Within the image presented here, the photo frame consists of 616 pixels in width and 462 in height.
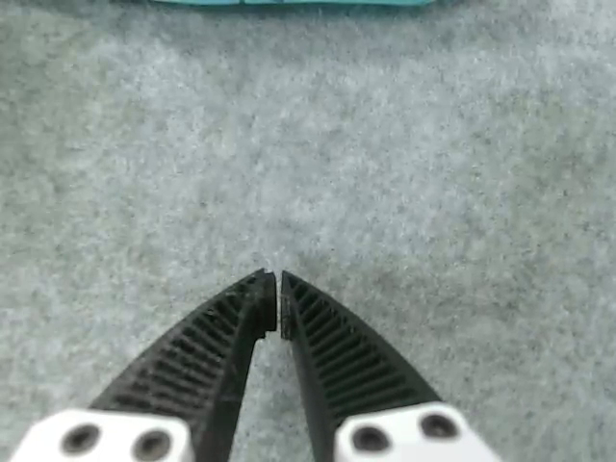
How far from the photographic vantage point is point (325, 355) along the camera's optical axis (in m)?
0.098

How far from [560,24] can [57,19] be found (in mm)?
168

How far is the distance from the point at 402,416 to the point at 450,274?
0.241 feet

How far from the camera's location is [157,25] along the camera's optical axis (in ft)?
0.462

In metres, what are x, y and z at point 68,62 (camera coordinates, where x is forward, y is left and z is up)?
(0.138, 0.074, 0.051)

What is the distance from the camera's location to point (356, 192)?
0.142 metres

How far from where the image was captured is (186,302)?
13.6cm

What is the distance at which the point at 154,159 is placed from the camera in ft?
0.453

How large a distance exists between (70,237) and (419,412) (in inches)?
4.40

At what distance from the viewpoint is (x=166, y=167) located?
0.453ft

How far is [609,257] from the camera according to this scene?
0.147 m

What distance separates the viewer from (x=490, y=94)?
0.486ft

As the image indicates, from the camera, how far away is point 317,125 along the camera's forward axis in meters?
0.142

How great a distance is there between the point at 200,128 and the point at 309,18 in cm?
5.1

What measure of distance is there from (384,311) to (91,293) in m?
0.091

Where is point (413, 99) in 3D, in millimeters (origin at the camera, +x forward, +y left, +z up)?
(145, -37, 42)

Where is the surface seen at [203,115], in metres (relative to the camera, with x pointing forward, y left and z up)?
(0.140, 0.032, 0.035)

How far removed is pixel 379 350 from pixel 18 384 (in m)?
0.109
